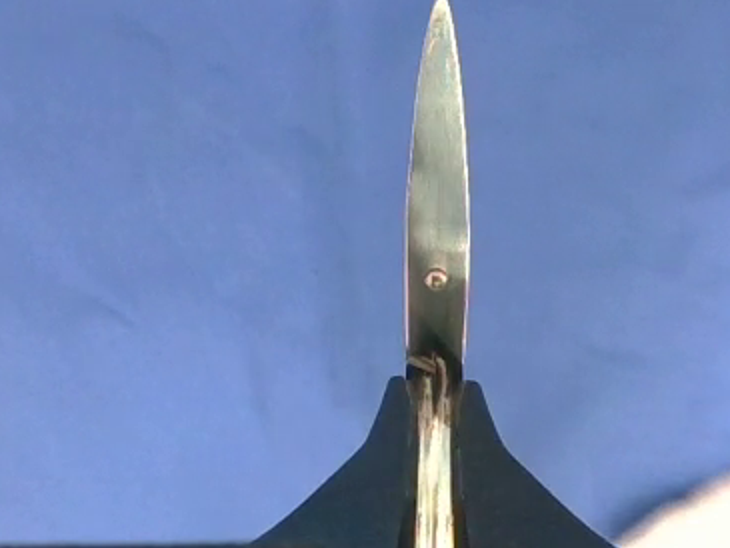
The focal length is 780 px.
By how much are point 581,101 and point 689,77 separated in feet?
0.090

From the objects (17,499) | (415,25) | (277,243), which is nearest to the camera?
(415,25)

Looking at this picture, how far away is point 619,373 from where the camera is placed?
21.6cm

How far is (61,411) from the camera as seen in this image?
225 millimetres

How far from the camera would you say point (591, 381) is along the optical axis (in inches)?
8.56

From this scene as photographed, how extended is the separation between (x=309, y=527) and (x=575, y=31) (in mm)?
144

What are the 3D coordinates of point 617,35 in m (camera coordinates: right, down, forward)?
(0.061, -0.058, 0.184)

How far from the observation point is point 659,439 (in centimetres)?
22.3

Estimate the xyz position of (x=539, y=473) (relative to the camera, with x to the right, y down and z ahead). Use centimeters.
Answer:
(5.2, 6.0, 22.9)

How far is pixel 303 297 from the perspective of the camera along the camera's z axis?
0.211 metres

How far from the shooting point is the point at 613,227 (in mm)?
201

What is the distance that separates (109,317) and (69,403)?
0.030 meters

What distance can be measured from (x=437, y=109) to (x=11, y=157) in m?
0.121

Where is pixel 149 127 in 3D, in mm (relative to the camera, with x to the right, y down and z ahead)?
(-52, -36, 196)

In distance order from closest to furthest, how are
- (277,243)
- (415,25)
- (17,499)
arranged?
(415,25), (277,243), (17,499)

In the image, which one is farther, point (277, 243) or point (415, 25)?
point (277, 243)

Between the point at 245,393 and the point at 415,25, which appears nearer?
the point at 415,25

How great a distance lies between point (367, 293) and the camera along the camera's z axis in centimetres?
21.0

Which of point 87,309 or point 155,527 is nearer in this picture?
point 87,309

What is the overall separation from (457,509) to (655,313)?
0.464 feet

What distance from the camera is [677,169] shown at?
0.638 ft

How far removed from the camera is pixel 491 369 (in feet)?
0.712

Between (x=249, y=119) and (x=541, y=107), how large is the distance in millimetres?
72
